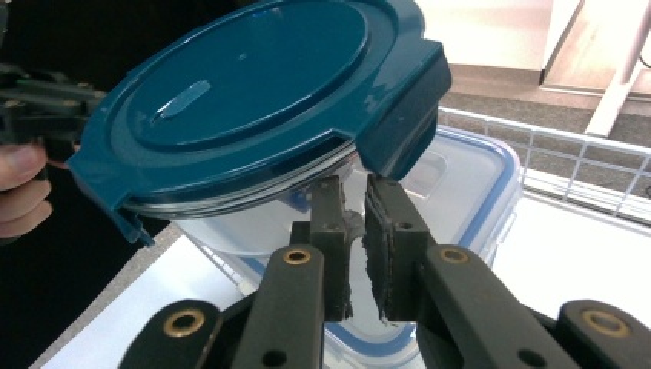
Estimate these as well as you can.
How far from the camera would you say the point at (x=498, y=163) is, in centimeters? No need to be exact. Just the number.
16
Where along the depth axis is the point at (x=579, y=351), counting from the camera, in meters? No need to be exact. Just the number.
0.05
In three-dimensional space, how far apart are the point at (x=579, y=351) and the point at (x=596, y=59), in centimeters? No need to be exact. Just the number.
197
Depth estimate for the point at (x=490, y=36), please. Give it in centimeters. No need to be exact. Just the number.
153
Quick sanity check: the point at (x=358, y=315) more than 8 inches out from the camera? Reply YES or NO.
NO
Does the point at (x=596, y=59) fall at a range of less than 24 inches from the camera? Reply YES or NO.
NO
